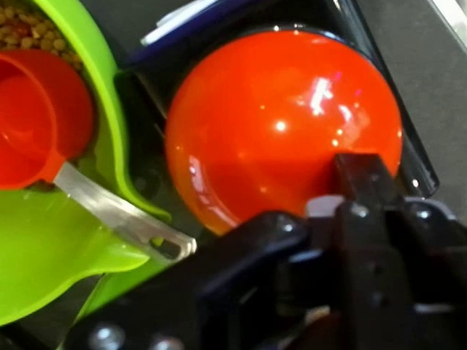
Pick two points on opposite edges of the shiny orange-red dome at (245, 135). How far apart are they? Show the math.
True size: about 8.2 cm
Opposite edges: (169, 168), (382, 78)
Size in pixels = sqrt((382 - 169)^2 + (168 - 78)^2) = 231 px
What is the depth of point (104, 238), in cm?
24.9
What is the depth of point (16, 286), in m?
0.259
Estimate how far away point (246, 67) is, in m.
0.176
